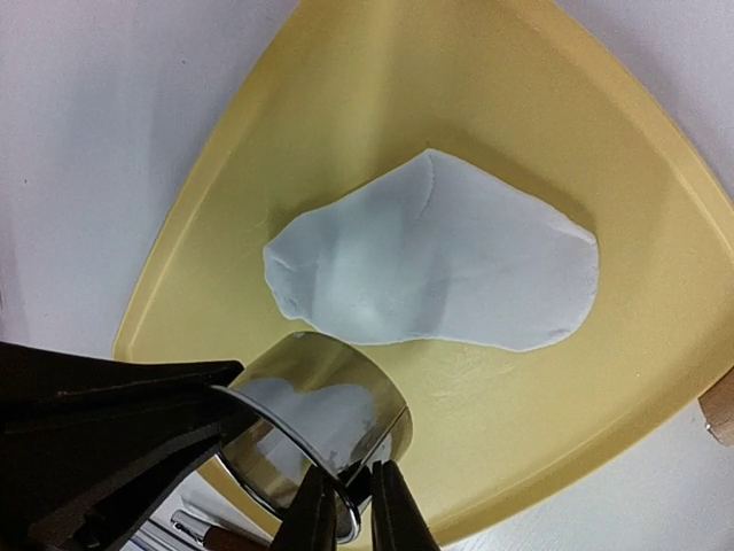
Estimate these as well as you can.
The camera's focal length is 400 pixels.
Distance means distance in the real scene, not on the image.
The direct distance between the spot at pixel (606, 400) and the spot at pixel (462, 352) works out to 6.9 centimeters.
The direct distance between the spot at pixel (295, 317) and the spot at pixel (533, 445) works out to 12.5 centimeters.
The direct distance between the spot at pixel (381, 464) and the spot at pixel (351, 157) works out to 11.1 centimeters.
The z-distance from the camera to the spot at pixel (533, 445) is 15.8 centimeters.
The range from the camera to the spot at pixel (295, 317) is 17.5 centimeters.
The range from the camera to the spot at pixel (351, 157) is 15.0 centimeters.
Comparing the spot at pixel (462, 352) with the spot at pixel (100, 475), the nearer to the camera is the spot at pixel (100, 475).
